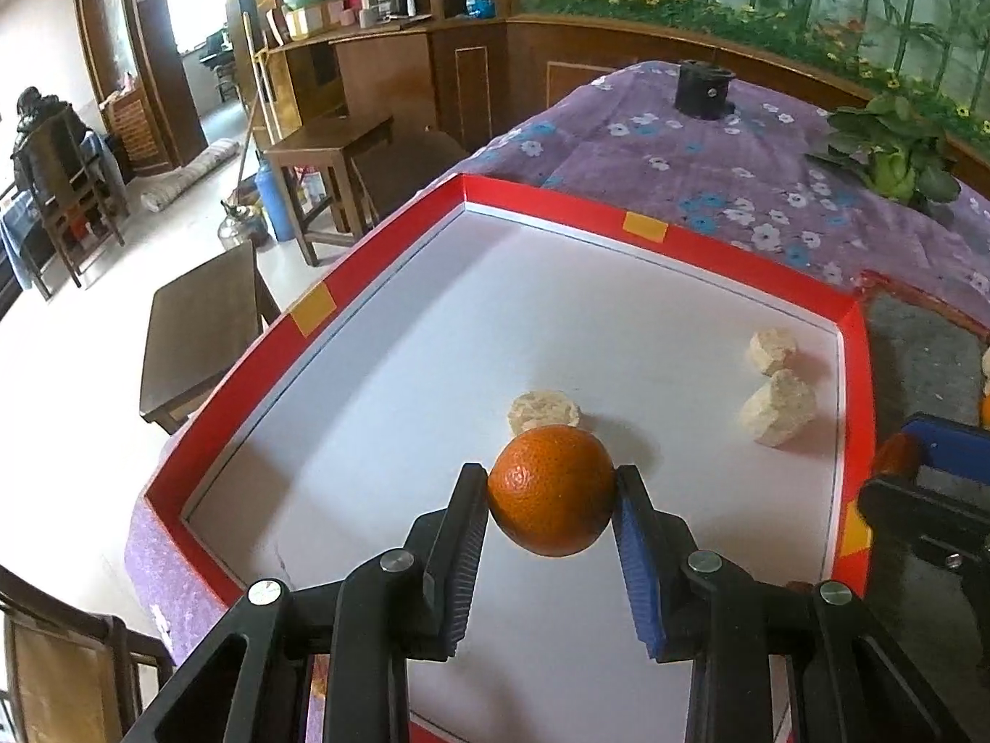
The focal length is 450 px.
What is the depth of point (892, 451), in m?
0.109
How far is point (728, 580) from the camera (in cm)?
7.1
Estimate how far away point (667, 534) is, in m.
0.088
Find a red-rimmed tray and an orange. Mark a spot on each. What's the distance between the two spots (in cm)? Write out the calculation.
Red-rimmed tray: at (379, 276), depth ≈ 23.1 cm
Orange: at (552, 490), depth ≈ 10.0 cm
Offset in the image plane ≈ 12.4 cm
Depth offset = 23.1 - 10.0 = 13.1 cm
Distance = √(offset in the image plane² + depth offset²) = √(12.4² + 13.1²) = 18.0 cm
